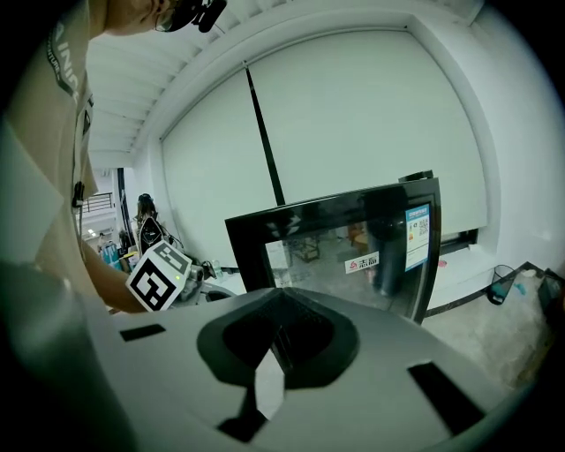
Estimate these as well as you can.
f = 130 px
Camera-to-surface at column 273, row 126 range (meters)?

0.92

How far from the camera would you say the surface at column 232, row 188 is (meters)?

1.13

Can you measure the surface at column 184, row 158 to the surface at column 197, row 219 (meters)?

0.76

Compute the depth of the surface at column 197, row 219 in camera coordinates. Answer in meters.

1.39

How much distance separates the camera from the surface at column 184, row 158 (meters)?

1.29

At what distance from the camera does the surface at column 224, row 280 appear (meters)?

1.31

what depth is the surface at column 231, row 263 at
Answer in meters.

1.33

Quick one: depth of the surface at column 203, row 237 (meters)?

1.41

